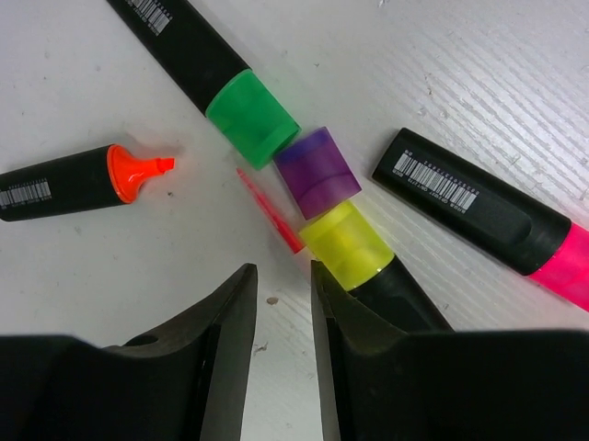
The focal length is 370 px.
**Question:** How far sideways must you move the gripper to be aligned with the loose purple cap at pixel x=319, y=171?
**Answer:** About 0.015 meters to the right, I think.

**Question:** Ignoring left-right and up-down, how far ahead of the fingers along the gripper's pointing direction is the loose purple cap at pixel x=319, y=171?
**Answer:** It's 0.027 meters.

